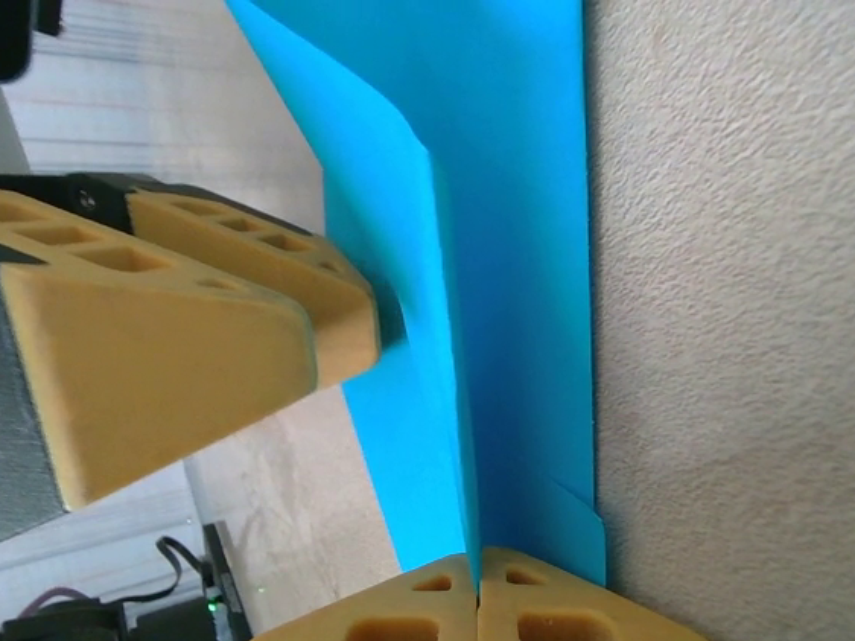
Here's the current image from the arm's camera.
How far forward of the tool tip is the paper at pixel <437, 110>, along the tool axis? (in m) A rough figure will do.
0.03

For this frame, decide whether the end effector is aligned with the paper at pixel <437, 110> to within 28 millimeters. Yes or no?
no

